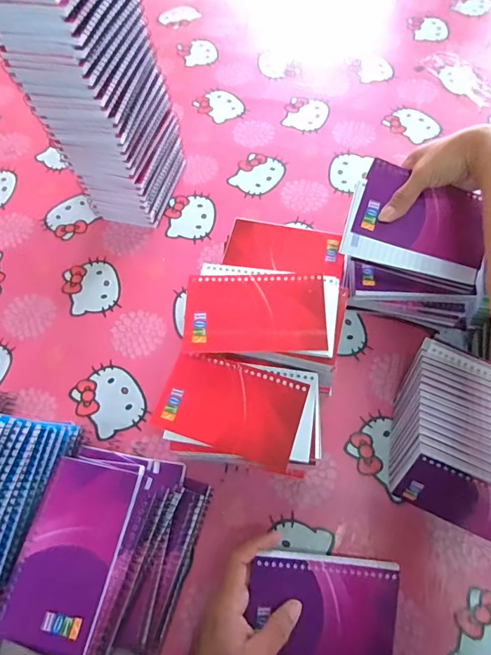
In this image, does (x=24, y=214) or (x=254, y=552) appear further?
(x=24, y=214)

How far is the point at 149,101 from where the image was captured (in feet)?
1.593

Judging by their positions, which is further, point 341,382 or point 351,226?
point 341,382

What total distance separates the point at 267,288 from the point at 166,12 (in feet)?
2.485

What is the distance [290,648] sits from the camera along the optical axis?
1.188ft

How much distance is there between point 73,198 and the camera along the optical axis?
0.609m

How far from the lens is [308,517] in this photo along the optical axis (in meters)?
0.415

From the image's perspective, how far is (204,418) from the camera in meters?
0.387

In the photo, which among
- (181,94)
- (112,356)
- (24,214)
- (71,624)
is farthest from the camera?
(181,94)

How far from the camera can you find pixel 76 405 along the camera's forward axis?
483mm

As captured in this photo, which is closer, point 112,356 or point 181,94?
point 112,356

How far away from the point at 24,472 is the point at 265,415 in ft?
0.708

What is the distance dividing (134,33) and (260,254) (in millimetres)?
271

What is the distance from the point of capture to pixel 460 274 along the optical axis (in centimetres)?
39.1

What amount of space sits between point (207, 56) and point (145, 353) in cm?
59.2

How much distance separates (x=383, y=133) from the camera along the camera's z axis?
24.85 inches

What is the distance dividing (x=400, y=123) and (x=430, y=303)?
1.177 ft

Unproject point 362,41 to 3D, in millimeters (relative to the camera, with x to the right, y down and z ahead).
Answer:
(219, -536, 735)

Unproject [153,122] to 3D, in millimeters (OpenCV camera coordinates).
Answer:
(-114, -256, 504)

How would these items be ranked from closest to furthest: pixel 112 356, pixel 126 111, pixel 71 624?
pixel 71 624 < pixel 126 111 < pixel 112 356

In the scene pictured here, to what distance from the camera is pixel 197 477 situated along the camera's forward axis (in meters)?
0.435

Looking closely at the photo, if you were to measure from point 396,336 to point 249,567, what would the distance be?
0.296 meters

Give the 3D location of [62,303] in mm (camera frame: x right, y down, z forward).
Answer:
(-239, -32, 542)
